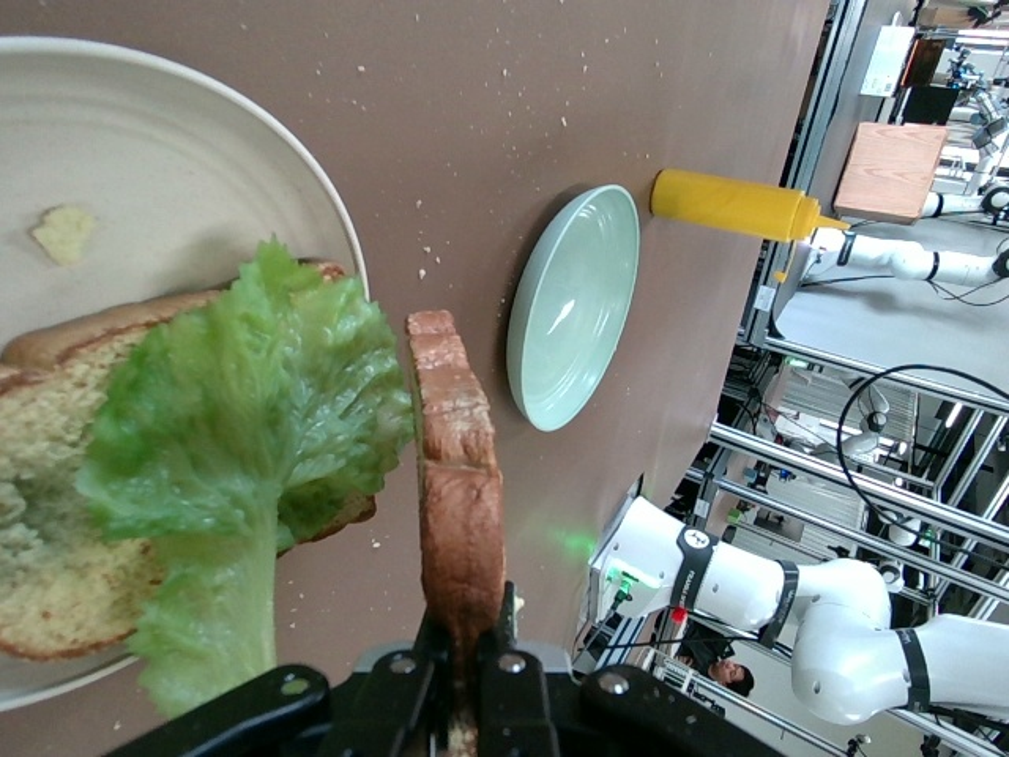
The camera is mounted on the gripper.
Quick check: width of the top toast near (459, 491)? Tell me briefly. Answer: Just about 1.7 centimetres.
Compare the depth of the top toast near (459, 491) and the bottom toast near (55, 538); which is closer to the camera? Answer in a sentence. Answer: Pretty sure it's the top toast.
I'd like the distance from the camera to the lettuce. Tell me briefly. Answer: Depth: 19.8 centimetres.
